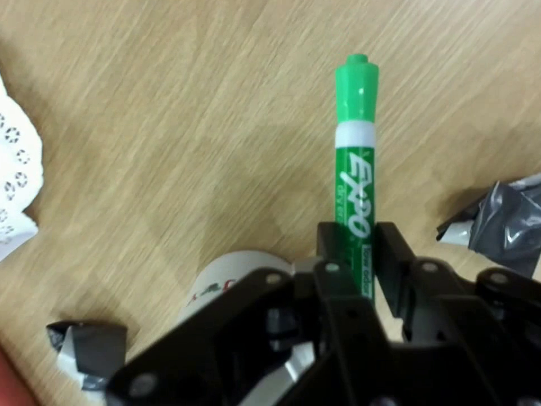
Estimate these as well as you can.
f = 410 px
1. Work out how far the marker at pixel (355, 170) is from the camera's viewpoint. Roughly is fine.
16 cm.
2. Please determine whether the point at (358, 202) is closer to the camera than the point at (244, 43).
Yes.
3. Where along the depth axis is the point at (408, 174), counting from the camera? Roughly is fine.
29 cm.
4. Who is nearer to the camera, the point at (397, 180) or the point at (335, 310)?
The point at (335, 310).
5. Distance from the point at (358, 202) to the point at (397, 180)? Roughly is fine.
15 cm.
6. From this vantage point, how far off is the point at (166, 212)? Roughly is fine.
32 cm.
